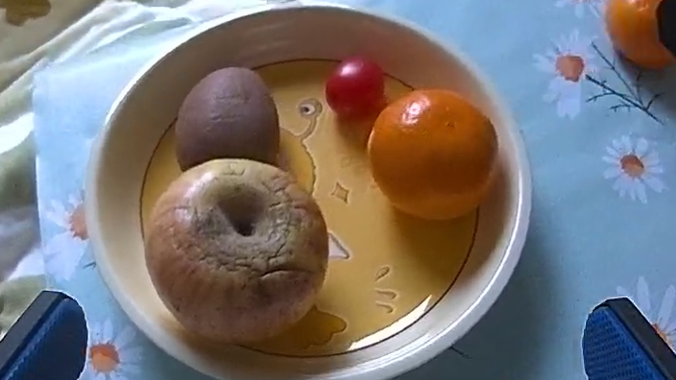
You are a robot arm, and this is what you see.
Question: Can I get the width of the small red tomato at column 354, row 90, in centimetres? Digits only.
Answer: 3

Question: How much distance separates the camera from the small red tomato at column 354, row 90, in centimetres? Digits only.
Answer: 29

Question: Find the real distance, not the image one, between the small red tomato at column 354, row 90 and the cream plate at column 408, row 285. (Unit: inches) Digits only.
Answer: 4

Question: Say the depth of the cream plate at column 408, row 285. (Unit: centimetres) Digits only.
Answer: 25

